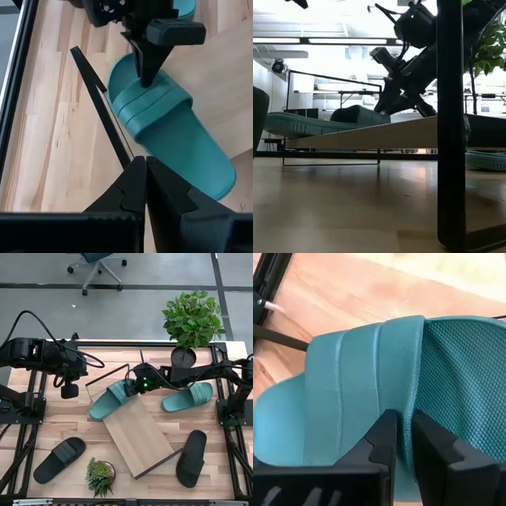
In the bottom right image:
- the teal slide located at (492, 387) distance from viewpoint: 9.7 cm
- depth of point (455, 327): 10.9 cm
- nearer the camera, point (400, 414) or point (253, 287): Point (400, 414)
- lens-to-point (358, 292) distance: 29.0 cm
- lens-to-point (402, 399) distance: 10.4 cm
- depth at point (441, 308): 21.3 cm
- point (467, 300) depth from viewpoint: 20.0 cm
